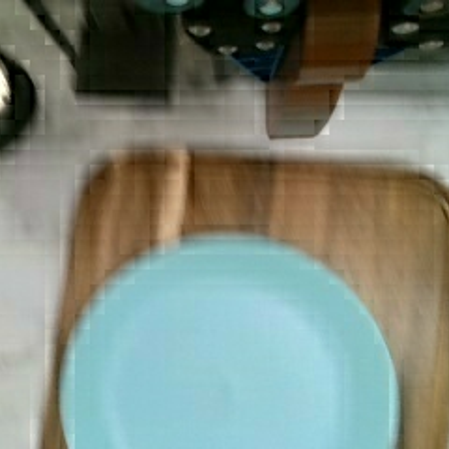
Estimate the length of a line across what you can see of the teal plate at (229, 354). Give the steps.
True span: about 23.7 cm
Edges: (72, 341), (384, 341)
Span in pixels = 384 - 72 = 312 px
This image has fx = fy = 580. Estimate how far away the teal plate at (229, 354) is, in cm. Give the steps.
Distance from the camera = focal length * true span / span in pixels = 580 * 23.7 / 312 = 44.1 cm
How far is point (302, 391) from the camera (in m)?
0.45
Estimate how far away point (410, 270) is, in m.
0.45
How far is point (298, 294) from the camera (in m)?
0.45
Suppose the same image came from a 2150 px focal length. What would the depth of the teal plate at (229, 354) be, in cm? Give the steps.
Distance from the camera = focal length * true span / span in pixels = 2150 * 23.7 / 312 = 163.3 cm
